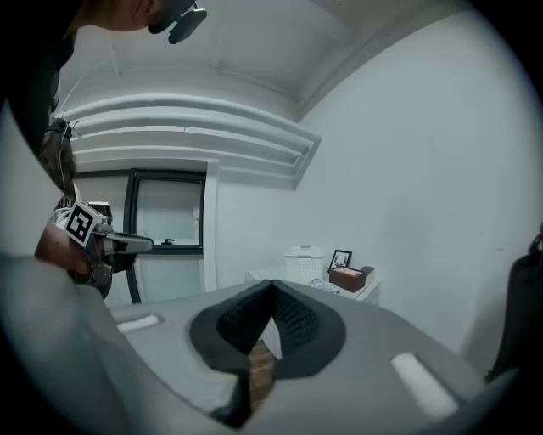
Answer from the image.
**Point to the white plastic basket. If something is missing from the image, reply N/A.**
(303, 261)

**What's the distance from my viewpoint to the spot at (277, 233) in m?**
It's about 1.48 meters away.

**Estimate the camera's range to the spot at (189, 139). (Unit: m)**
Estimated at 1.09 meters.

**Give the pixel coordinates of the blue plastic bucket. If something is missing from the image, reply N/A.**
N/A

